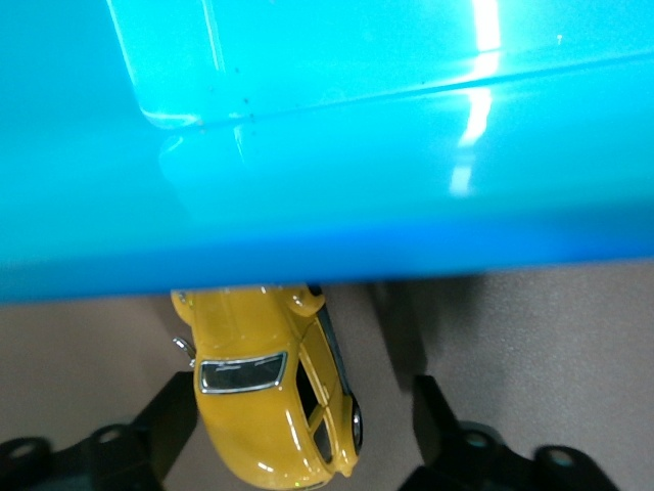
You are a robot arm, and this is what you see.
From the end effector's own viewpoint, up or down to point at the yellow beetle car near <271, 393>? Tell me briefly.
Up.
State the lateral offset of the yellow beetle car near <271, 393> with respect to the gripper tips. Tell me briefly.
Around 0.8 cm to the left.
